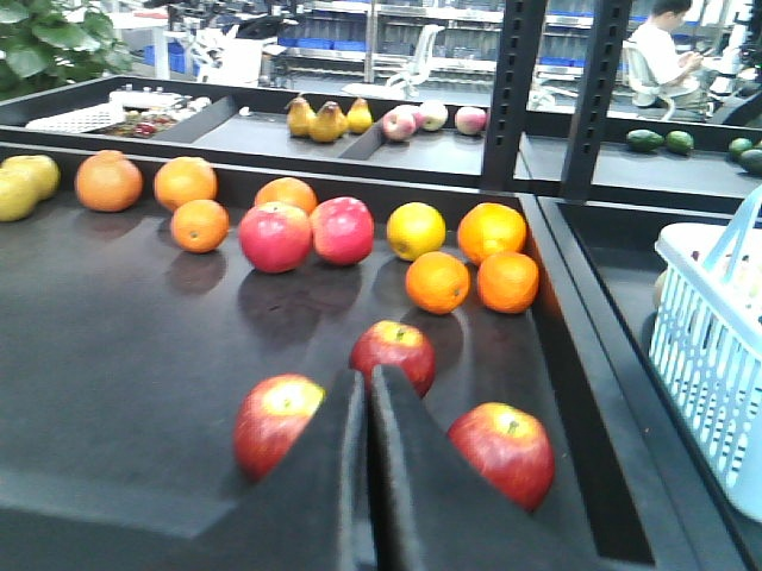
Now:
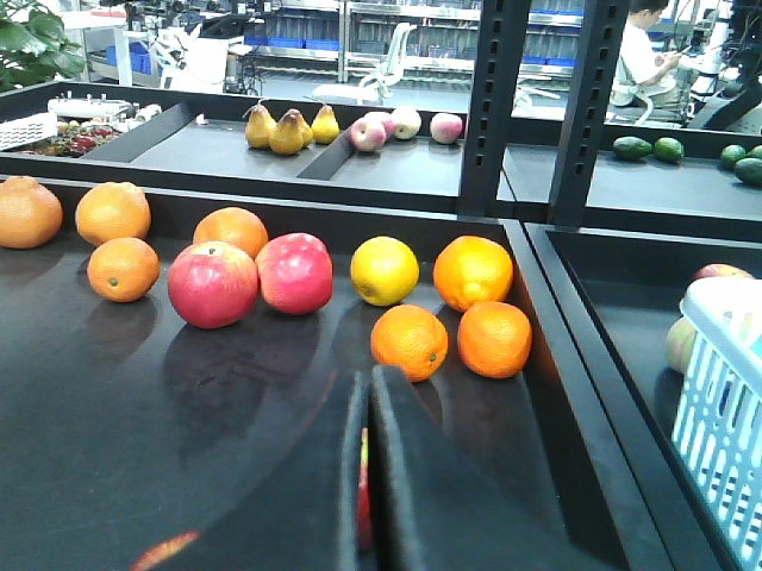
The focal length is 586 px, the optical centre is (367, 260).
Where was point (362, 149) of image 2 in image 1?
[393, 138]
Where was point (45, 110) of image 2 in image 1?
[108, 100]
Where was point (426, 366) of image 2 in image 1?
[451, 300]
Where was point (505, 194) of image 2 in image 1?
[522, 173]
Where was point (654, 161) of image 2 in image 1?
[665, 152]
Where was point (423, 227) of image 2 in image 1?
[449, 199]
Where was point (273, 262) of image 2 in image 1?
[324, 219]
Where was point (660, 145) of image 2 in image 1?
[671, 138]
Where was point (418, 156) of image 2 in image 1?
[444, 145]
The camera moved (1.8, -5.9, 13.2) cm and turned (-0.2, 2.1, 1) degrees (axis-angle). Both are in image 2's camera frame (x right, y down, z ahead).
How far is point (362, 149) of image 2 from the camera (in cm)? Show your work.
In image 1: (393, 138)
Lens distortion: small
With the camera's turn undone = (393, 138) rotated by (0.2, -2.1, -1) degrees = (369, 136)
Parallax in y = 136 - 149 = -13 px
Pixels from centre = 136 - 260 = -124 px
Depth = (focal length * move down - pixels from centre * move ahead) / parallax = (586 * (-5.9) - (-124) * 13.2) / (-13) = (-3457.4 - (-1636.8)) / (-13) = -1820.6 / (-13) = 140.0 cm
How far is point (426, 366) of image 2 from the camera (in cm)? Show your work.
In image 1: (451, 300)
Lens distortion: small
With the camera's turn undone = (451, 300) rotated by (0.2, -2.1, -1) degrees = (430, 296)
Parallax in y = 296 - 366 = -70 px
Pixels from centre = 296 - 260 = 36 px
Depth = (focal length * move down - pixels from centre * move ahead) / parallax = (586 * (-5.9) - 36 * 13.2) / (-70) = (-3457.4 - 475.2) / (-70) = -3932.6 / (-70) = 56.2 cm
